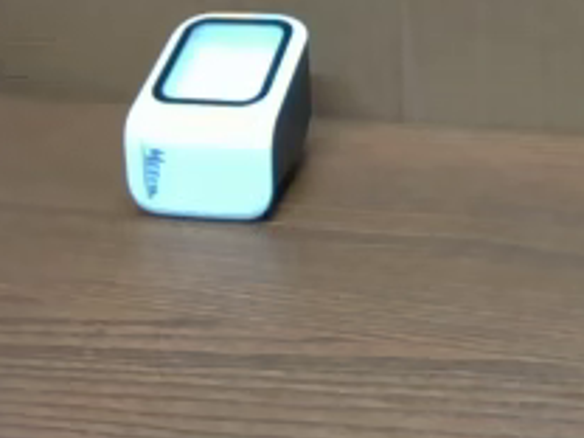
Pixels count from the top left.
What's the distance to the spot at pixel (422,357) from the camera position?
It's 41.7cm away.
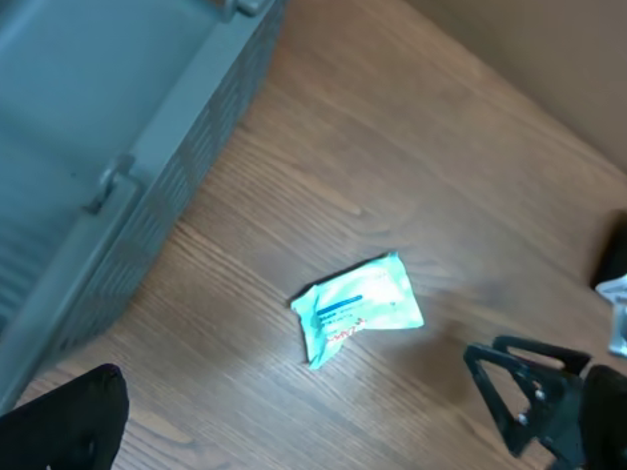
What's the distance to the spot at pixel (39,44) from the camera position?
It's 44.2cm away.
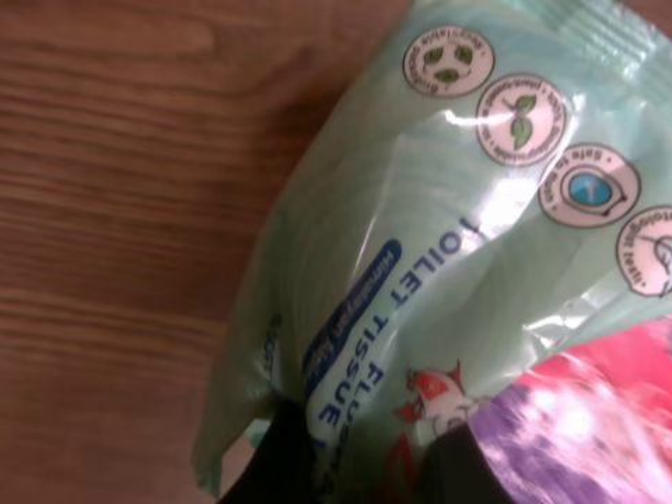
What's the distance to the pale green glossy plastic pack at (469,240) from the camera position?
It's 7.6cm away.
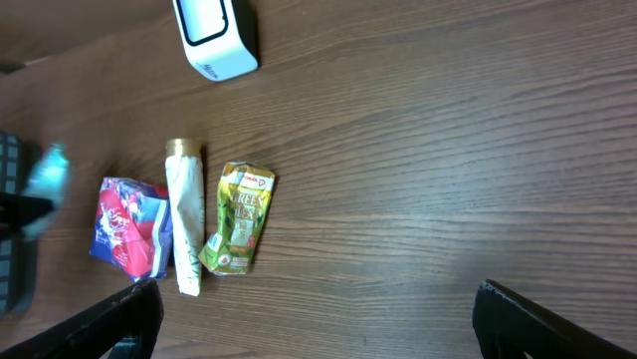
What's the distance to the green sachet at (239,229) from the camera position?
It's 39.0cm away.
